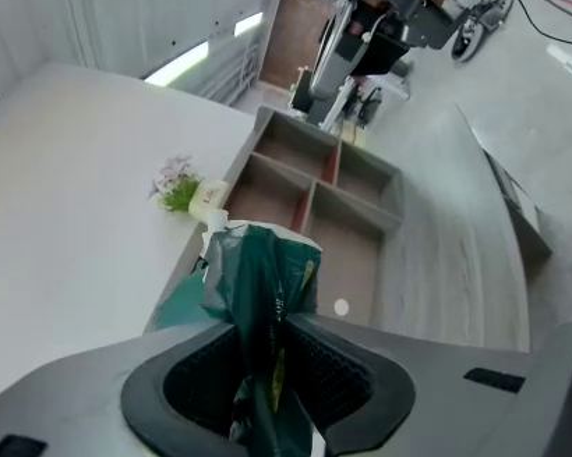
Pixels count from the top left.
(1) Check whether the distance from the camera to pixel 321,187 is below 90 cm.
Solution: yes
(2) What distance is there between the shelf at 303,184 and pixel 215,197?
Solution: 26.6 cm
(3) What distance separates pixel 272,392 from pixel 286,163?
Solution: 72.2 cm
